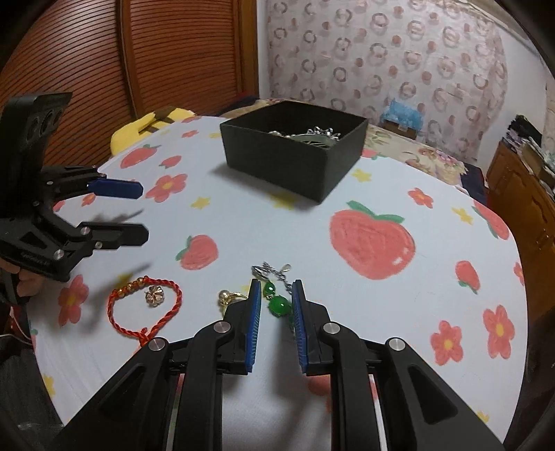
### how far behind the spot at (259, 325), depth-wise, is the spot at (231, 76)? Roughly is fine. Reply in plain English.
That's about 0.89 m.

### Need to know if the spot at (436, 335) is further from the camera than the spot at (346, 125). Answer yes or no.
No

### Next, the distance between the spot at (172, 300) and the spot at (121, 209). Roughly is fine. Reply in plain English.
Around 0.15 m.

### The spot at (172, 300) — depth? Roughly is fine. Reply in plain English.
The depth is 0.13 m.

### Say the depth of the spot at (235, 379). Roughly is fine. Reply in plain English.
Around 0.10 m.

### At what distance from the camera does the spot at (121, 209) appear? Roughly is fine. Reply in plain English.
Its depth is about 0.21 m.

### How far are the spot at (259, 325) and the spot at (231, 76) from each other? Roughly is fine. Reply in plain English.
The distance is about 1.37 m.

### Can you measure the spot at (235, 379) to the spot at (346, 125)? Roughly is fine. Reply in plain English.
Somewhere around 0.28 m.

